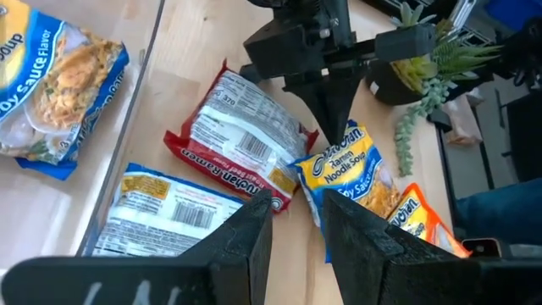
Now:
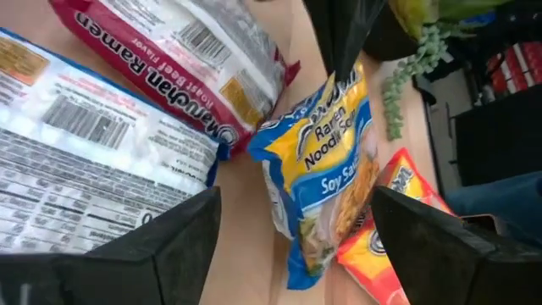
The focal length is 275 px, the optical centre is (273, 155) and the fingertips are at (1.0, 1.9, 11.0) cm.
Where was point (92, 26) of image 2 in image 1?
[191, 155]
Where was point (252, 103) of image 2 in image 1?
[289, 179]
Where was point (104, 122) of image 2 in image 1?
[200, 213]
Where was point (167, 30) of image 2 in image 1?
[231, 145]
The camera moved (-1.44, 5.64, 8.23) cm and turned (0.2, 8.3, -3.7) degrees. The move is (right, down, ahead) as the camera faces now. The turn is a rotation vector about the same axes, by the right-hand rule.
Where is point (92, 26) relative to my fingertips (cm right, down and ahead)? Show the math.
Same point in image 1: (191, 155)
Lens distortion: small
Corrected for the turn = (191, 155) rotated by (-0.2, -8.3, 3.7) degrees = (146, 149)
Disparity in y = 149 − 26 = 123 px
Pixels from centre = 149 − 155 = -6 px
Depth = (focal length × move down − pixels from centre × move ahead) / disparity = (275 × 5.64 − (-6) × 8.23) / 123 = (1551 − (-49.38)) / 123 = 1600.38 / 123 = 13.0 cm
Right of the camera ≈ -8.7 cm
Down from the camera ≈ -6.2 cm
From the fingertips = (right, down, depth) − fingertips = (-8.7, -6.2, 13.0) − (1.0, 1.9, 11.0) = (-9.7, -8.1, 2.0) cm
Is that point where the fingertips would close? no
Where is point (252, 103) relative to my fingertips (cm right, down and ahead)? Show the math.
Same point in image 1: (289, 179)
Lens distortion: small
Corrected for the turn = (289, 179) rotated by (-0.2, -8.3, 3.7) degrees = (247, 180)
Disparity in y = 180 − 103 = 77 px
Pixels from centre = 180 − 155 = 25 px
Depth = (focal length × move down − pixels from centre × move ahead) / disparity = (275 × 5.64 − 25 × 8.23) / 77 = (1551 − 205.75) / 77 = 1345.25 / 77 = 17.5 cm
Right of the camera = (x − centre x) × depth / focal length = (252 − 273) × 17.5 / 275 = -1.3 cm
Down from the camera = (y − centre y) × depth / focal length = (103 − 155) × 17.5 / 275 = -3.3 cm
From the fingertips = (right, down, depth) − fingertips = (-1.3, -3.3, 17.5) − (1.0, 1.9, 11.0) = (-2.3, -5.2, 6.5) cm
Is that point where the fingertips would close? no
